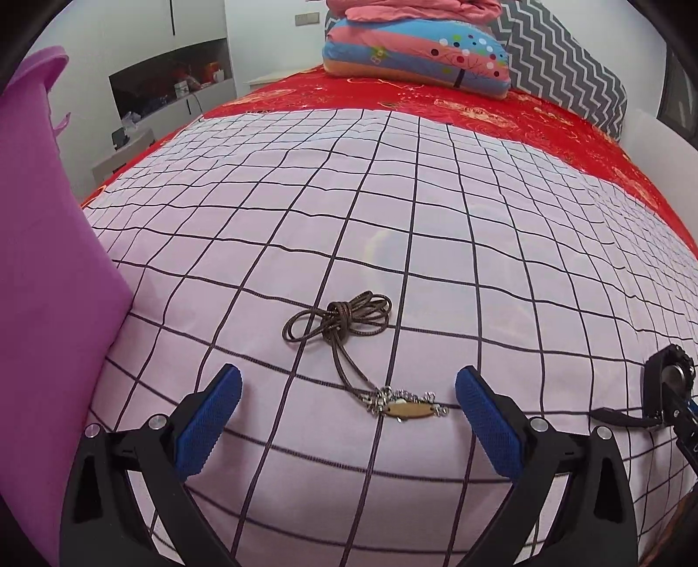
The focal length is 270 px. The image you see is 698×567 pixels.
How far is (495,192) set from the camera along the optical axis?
0.234 meters

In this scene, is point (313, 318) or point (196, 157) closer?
point (313, 318)

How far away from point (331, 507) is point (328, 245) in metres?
0.154

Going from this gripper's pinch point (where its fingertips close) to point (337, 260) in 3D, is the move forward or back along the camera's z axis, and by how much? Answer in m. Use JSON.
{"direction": "forward", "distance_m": 0.039}

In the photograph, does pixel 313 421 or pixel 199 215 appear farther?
pixel 199 215

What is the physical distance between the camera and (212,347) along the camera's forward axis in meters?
0.131

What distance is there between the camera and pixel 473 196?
0.225 meters

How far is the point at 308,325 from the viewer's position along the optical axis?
0.467 ft

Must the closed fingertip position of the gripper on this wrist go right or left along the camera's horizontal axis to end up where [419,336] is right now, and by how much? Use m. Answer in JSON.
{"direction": "right", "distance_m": 0.038}

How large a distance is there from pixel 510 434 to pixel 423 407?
0.056m

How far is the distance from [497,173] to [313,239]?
9.57 inches

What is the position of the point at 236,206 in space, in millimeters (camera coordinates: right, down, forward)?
(-96, -73, 207)

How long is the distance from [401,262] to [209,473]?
0.164 metres

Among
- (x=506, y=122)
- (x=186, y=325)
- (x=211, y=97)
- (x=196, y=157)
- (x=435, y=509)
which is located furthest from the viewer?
(x=211, y=97)

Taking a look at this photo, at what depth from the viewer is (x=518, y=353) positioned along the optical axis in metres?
0.131

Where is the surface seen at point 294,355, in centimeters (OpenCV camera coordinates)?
(-2.8, 3.3, 13.2)

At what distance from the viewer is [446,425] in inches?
4.38

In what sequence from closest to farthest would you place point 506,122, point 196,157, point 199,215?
1. point 199,215
2. point 196,157
3. point 506,122

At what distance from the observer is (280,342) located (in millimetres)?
136

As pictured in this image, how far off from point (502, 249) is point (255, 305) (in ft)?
0.593

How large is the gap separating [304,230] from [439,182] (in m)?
0.143

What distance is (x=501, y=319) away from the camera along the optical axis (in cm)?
14.5

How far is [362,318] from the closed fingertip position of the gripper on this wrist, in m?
0.026

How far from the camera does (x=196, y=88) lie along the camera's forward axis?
49.42 inches

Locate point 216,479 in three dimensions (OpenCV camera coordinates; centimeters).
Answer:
(-6.2, 8.8, 9.1)

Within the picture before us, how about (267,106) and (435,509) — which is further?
(267,106)

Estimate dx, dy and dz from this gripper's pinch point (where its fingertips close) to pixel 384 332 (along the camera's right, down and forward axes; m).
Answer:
(0.019, -0.013, 0.011)
